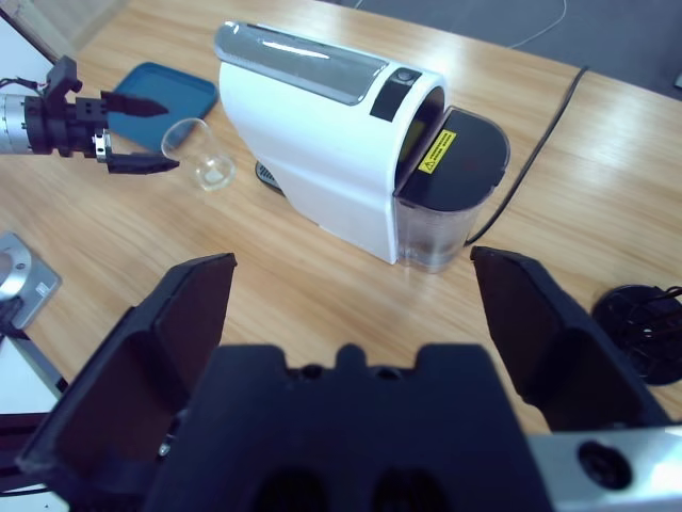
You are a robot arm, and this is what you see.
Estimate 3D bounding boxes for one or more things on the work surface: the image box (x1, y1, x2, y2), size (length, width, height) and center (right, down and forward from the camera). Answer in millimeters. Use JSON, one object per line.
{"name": "white coffee machine", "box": [214, 21, 448, 263], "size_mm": [205, 100, 222], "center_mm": [-9, -99, 359]}

